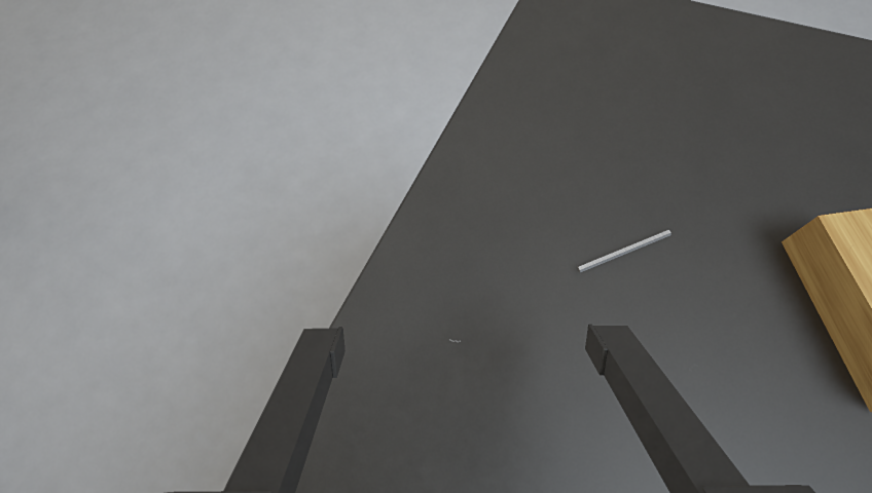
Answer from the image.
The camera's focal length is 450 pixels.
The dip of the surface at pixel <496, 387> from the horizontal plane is 0 degrees.
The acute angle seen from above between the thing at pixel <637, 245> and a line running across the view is 22 degrees.
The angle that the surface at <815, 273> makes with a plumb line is 0 degrees.
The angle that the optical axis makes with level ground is 64 degrees.
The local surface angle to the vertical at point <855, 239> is 90 degrees.
